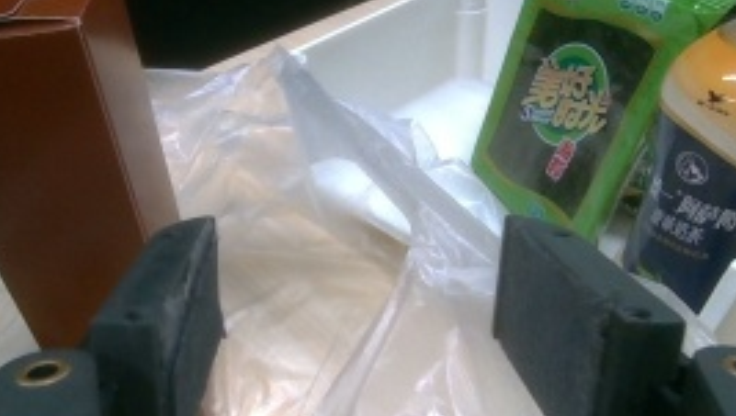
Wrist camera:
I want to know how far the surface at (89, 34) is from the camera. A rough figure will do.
14 centimeters
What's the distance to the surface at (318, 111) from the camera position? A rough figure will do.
26 centimeters
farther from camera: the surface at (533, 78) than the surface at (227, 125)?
yes
